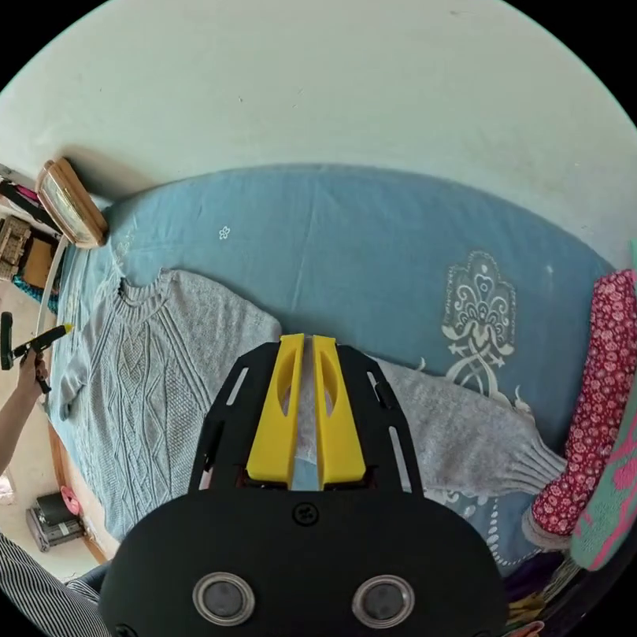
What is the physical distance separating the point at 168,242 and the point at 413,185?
61.0cm

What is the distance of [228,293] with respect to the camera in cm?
41.4

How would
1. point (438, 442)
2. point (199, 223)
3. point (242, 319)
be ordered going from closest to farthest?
point (438, 442), point (242, 319), point (199, 223)

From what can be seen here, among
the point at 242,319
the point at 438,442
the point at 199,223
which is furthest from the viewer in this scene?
the point at 199,223

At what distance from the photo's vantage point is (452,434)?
11.49 inches

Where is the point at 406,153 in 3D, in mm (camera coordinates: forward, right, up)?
(345, 170, 319)

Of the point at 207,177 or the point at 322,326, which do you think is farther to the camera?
the point at 207,177

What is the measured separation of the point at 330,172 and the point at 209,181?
1.126 ft

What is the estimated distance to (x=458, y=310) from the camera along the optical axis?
33.1 cm

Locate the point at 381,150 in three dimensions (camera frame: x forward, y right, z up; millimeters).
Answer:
(358, 125, 330)

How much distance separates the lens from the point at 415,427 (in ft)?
1.006

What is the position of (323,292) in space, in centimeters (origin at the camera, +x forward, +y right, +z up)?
(38.3, 0.8, 4.5)

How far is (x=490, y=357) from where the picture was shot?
0.996 feet

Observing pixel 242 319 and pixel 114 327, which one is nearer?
pixel 242 319

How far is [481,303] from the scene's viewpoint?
324 mm

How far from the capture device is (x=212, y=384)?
14.67 inches

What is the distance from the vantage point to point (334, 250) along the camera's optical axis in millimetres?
392

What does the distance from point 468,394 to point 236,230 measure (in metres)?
0.550

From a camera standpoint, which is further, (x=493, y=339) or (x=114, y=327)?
(x=114, y=327)

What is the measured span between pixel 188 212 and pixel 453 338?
0.682 metres

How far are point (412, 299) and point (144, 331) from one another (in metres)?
0.604

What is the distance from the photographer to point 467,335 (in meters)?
0.320

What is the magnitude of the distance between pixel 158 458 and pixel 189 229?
0.587 metres
